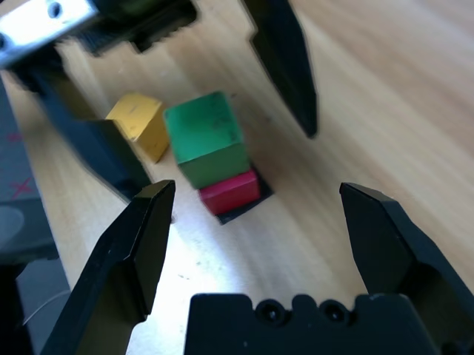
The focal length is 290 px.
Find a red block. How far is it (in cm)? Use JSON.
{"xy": [230, 191], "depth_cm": 19.7}
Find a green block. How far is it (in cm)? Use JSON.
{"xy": [205, 143], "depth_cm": 16.7}
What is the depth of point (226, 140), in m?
0.166
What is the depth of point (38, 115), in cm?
30.1
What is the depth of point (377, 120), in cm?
24.4
